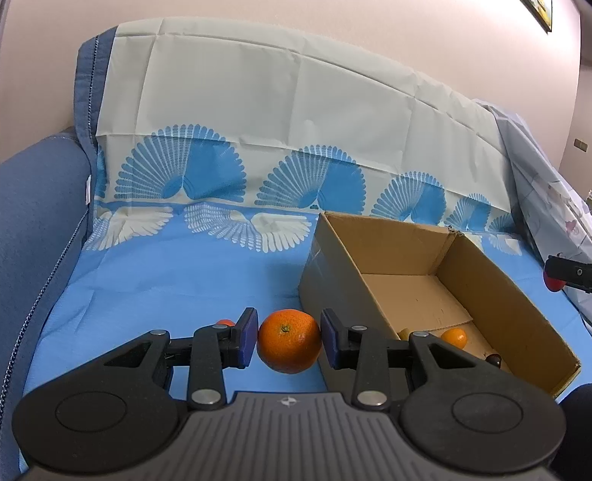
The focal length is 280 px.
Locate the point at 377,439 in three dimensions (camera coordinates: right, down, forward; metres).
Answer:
(0.017, 0.040, 0.045)

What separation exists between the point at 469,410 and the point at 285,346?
0.299 ft

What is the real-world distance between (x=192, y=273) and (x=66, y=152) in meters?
0.336

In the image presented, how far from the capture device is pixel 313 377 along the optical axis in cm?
30.6

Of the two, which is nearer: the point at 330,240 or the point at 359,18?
the point at 330,240

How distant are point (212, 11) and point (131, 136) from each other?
39.2cm

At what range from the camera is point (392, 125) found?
638mm

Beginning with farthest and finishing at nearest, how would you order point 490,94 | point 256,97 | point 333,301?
1. point 490,94
2. point 256,97
3. point 333,301

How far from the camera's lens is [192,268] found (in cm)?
41.5

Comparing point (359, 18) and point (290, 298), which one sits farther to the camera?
point (359, 18)

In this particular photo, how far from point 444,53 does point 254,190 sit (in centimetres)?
82.8

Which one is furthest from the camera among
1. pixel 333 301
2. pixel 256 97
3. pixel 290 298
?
pixel 256 97

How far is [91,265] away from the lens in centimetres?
36.3

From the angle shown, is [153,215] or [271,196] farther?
[271,196]

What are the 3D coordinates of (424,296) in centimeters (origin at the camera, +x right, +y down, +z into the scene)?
(21.6, 9.4, 43.6)

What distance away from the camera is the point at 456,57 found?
2.428 feet

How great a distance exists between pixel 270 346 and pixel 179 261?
1.103 feet

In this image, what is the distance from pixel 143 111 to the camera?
443 millimetres

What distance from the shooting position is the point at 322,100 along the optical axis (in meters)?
0.562

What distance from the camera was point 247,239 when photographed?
1.638ft

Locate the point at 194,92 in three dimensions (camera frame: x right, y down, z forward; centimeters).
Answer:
(-19.5, -28.9, 47.1)

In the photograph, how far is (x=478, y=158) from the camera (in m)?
0.768

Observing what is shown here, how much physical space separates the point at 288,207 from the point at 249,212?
0.288 ft
